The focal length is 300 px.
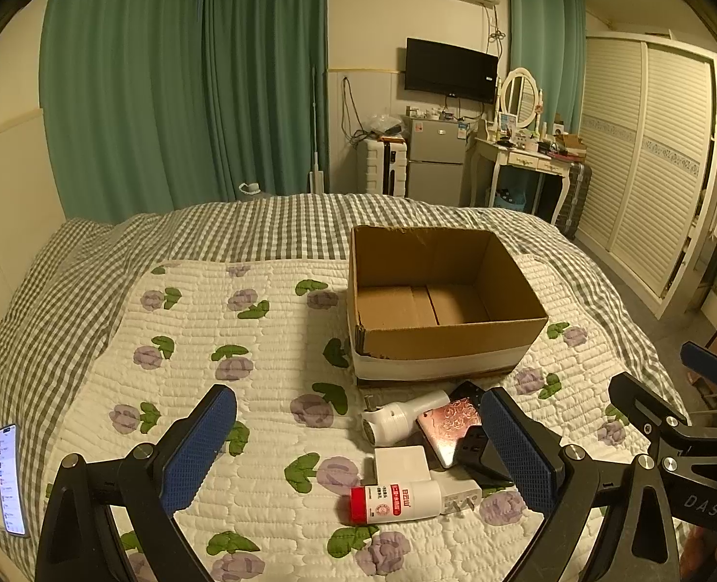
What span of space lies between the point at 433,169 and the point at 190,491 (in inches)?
83.34

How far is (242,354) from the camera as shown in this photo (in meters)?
0.360

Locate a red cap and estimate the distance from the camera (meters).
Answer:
[358, 505], 0.201 meters

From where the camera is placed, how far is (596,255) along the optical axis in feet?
6.450

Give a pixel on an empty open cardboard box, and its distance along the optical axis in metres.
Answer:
(446, 345), 0.287 metres

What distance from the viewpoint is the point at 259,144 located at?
2043 mm

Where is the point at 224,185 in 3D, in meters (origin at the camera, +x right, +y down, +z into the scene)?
(-1.078, -0.859, 2.136)

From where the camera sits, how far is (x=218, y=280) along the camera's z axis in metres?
0.457

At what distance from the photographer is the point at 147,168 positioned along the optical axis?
1.136 meters

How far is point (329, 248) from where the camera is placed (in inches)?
20.67

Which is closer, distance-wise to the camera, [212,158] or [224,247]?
[224,247]

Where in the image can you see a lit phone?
[11, 479]

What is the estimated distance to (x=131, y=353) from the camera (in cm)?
33.1

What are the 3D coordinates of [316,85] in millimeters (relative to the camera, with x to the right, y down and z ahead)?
(-304, -1536, 1833)

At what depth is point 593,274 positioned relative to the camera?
454 mm

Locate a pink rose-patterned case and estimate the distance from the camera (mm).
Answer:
(449, 426), 278 mm

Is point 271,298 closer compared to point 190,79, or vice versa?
point 271,298

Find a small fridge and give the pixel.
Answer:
(434, 161)

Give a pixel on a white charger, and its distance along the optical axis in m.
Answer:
(401, 463), 0.251 m

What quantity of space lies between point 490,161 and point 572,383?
2.048 meters

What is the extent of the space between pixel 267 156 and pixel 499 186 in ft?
6.082

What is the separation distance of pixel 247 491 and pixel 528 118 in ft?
9.037

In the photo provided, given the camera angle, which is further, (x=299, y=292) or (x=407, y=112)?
(x=407, y=112)
